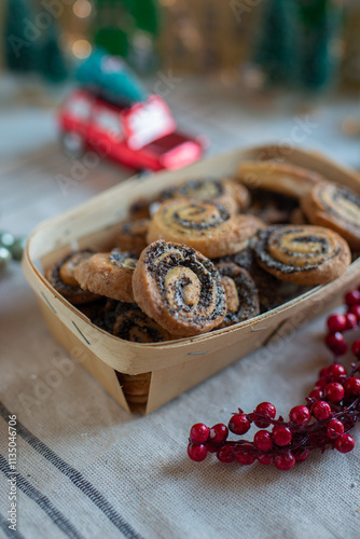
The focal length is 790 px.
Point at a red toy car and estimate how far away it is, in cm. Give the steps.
Pixel: (126, 132)
Edge pixels: (59, 115), (203, 150)
Apparent span = sqrt((203 - 59)**2 + (150 - 115)**2) = 148 px
Actual span ~ 10.4 cm
Distance from the camera = focal length * actual span / apparent span = 790 * 10.4 / 148 = 55.5 cm
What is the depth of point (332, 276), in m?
0.378
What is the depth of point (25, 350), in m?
0.403
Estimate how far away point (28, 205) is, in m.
0.513
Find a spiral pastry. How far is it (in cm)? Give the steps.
Pixel: (203, 226)
Edge pixels: (151, 220), (262, 227)
Apparent span = sqrt((262 - 151)**2 + (227 - 220)**2) = 111 px
Actual span ~ 5.5 cm
Distance from the camera = focal length * actual span / apparent span = 790 * 5.5 / 111 = 39.1 cm
